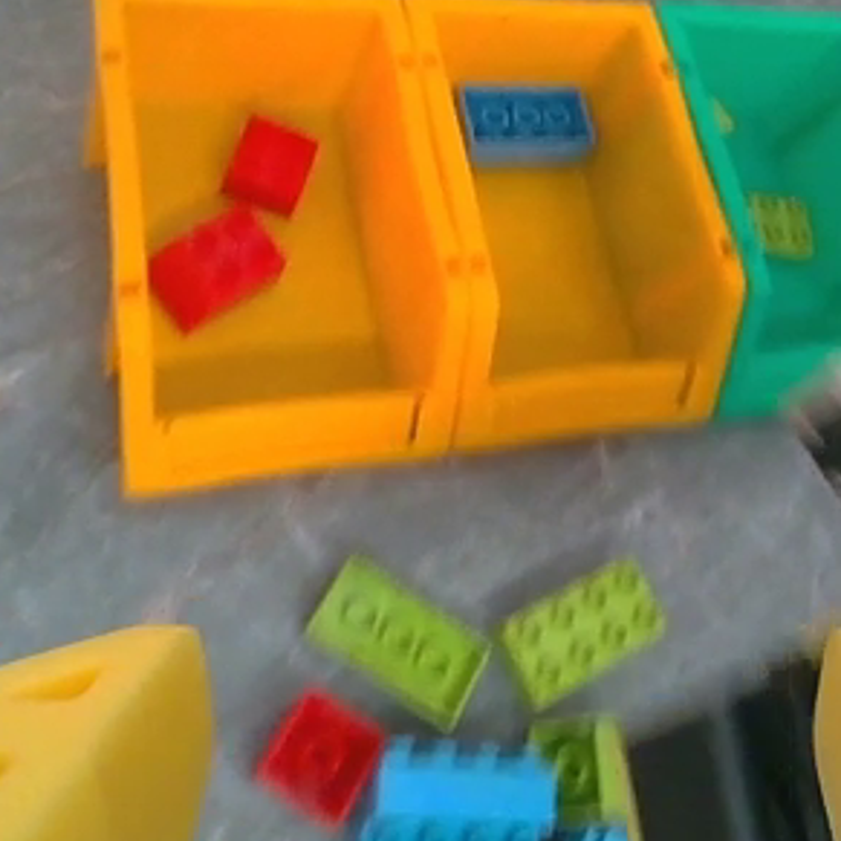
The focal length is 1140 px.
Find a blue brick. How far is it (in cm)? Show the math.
Position in the image: (426, 775)
Endpoints: (377, 776), (556, 789)
Apparent span = √((556 - 377)² + (789 - 776)²) = 179 px
Physical span ≈ 6.4 cm
Depth = focal length × physical span / apparent span = 1140 × 6.4 / 179 = 40.8 cm
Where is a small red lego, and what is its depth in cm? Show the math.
Position in the image: (322, 758)
Endpoints: (278, 729), (366, 784)
Apparent span = √((366 - 278)² + (784 - 729)²) = 104 px
Physical span ≈ 3.6 cm
Depth = focal length × physical span / apparent span = 1140 × 3.6 / 104 = 39.5 cm
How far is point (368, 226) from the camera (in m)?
0.49
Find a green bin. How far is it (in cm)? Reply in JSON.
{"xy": [790, 96], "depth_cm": 58.8}
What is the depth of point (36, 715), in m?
0.07
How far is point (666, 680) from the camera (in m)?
0.46
